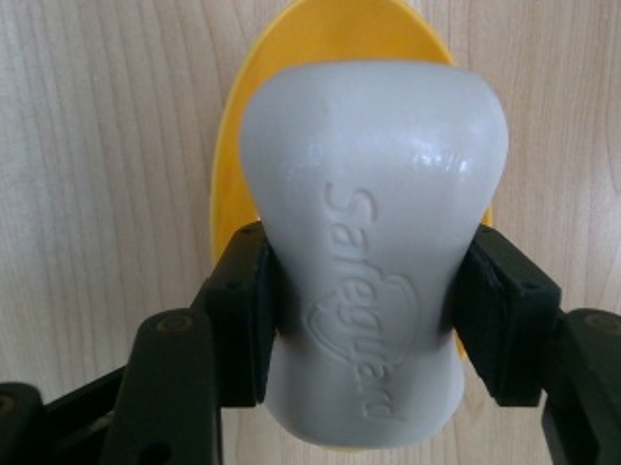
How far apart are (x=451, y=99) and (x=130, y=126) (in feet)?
0.383

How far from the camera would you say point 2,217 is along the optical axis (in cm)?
15.2

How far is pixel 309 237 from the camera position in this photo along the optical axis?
79mm

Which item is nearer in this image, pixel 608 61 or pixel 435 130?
pixel 435 130

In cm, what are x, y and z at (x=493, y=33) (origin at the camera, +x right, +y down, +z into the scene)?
(7.1, -7.7, 15.8)

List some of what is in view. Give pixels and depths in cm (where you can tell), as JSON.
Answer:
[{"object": "white soap bar", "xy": [371, 252], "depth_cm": 7.9}, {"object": "tabletop", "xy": [35, 146], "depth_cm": 14.8}, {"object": "yellow bowl", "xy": [326, 45]}]

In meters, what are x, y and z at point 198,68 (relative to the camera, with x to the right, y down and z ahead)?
(-0.039, -0.057, 0.149)

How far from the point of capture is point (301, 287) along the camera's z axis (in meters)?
0.085

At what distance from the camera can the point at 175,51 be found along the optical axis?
0.146 m

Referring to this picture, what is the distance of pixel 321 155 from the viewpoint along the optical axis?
73 millimetres

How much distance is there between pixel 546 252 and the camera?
0.182 meters

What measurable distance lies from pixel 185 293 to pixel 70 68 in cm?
8.8

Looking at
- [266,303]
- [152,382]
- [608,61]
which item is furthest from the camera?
[608,61]

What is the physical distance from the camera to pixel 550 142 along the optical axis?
17.0 cm

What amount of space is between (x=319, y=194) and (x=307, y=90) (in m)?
0.019

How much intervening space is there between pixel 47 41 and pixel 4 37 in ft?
0.041

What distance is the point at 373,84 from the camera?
0.076m

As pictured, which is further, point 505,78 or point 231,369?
point 505,78
